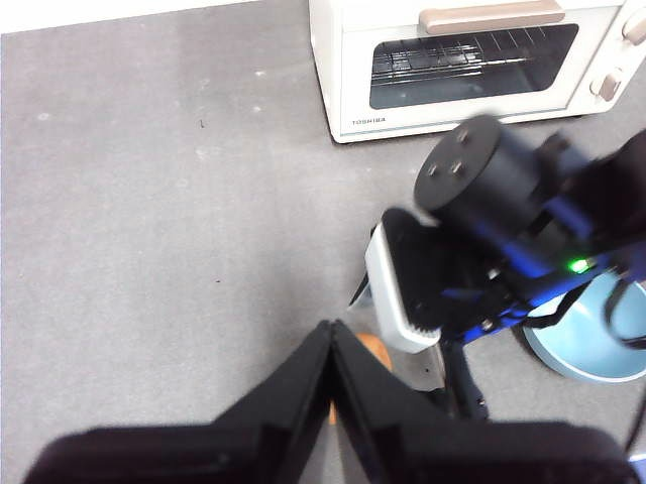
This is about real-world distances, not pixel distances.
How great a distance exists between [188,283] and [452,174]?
336mm

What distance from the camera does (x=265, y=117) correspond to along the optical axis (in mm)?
620

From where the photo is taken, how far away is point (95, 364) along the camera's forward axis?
1.450 feet

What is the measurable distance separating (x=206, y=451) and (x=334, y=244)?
462 millimetres

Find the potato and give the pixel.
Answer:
(375, 350)

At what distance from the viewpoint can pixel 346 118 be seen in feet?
1.756

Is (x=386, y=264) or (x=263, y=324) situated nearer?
(x=386, y=264)

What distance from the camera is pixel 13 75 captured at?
26.19 inches

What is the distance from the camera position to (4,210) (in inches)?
21.17

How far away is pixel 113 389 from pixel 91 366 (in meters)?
0.034

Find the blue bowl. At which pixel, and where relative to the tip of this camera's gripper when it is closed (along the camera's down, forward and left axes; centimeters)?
(606, 342), offset (6.5, 31.3, -26.0)

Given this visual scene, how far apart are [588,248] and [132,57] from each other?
679 mm

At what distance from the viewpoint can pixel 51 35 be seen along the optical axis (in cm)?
71.4

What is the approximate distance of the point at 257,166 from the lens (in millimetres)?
574

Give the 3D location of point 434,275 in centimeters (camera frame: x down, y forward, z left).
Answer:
(1.9, 26.2, -5.9)

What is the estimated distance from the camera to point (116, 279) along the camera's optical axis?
490 mm

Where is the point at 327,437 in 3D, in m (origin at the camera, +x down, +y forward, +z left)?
(0.174, 0.410, 0.003)

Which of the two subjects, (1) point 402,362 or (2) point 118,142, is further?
(2) point 118,142

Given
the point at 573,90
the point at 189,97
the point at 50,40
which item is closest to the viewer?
the point at 573,90
